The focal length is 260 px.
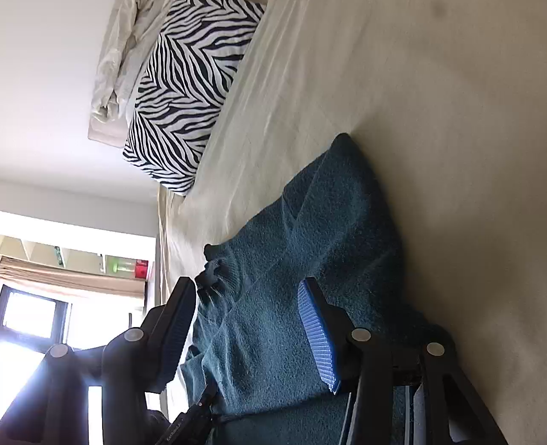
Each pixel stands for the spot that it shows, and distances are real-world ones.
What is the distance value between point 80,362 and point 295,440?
16.0 cm

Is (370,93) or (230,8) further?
(230,8)

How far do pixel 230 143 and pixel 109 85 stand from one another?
543 mm

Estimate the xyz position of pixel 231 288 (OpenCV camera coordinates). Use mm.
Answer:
(-45, 72, 281)

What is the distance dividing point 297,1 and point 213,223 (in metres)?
0.343

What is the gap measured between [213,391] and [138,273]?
2.126m

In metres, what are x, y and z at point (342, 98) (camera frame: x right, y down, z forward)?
(0.052, -0.088, 0.171)

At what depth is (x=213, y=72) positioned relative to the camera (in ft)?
1.533

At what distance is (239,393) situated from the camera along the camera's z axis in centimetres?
21.9

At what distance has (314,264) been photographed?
0.168 m

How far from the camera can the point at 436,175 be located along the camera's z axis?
106mm

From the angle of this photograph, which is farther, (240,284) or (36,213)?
(36,213)

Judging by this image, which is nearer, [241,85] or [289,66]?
[289,66]

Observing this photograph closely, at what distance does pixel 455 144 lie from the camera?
0.097 m

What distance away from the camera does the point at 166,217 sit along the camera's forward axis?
91.9 centimetres

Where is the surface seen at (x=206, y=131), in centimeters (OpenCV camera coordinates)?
(-15.1, -20.8, 56.6)

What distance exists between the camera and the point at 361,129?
153mm

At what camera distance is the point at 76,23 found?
883 millimetres

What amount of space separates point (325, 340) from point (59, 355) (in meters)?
0.088

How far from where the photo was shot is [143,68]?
0.564 meters

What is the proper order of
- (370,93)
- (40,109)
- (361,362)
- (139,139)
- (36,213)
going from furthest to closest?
1. (36,213)
2. (40,109)
3. (139,139)
4. (370,93)
5. (361,362)

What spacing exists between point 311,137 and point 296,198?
5.1cm

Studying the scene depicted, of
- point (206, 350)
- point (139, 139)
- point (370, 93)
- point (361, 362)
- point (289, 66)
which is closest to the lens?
point (361, 362)
